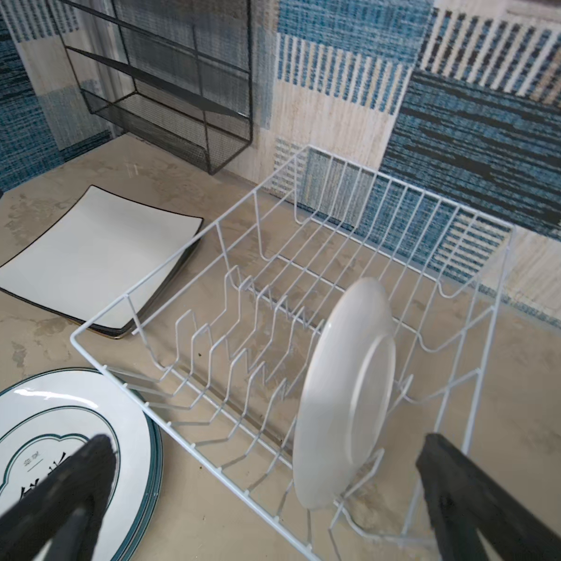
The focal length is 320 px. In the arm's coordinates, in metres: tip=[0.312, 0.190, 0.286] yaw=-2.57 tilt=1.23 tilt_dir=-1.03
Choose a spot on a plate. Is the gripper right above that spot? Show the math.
Plate: pixel (346, 392)
Where the gripper would land: (246, 553)
Error right in the picture ≈ 0.066 m
Error up in the picture ≈ 0.073 m
Picture right, in the arm's axes = (cos(yaw), sin(yaw)) = (cos(-2.57), sin(-2.57)) = (-0.841, -0.541)
Picture up, in the arm's axes = (-sin(yaw), cos(yaw)) = (0.541, -0.841)
Move = error right * picture right + error up * picture up = 0.066 * (-0.841, -0.541) + 0.073 * (0.541, -0.841) = (-0.016, -0.097) m
New position = tip + move = (0.312, 0.190) + (-0.016, -0.097) = (0.296, 0.093) m
Length of the move = sqrt((-0.016)^2 + (-0.097)^2) = 0.098 m
Lined up (within 0.02 m)? 0.098 >= 0.02, so no
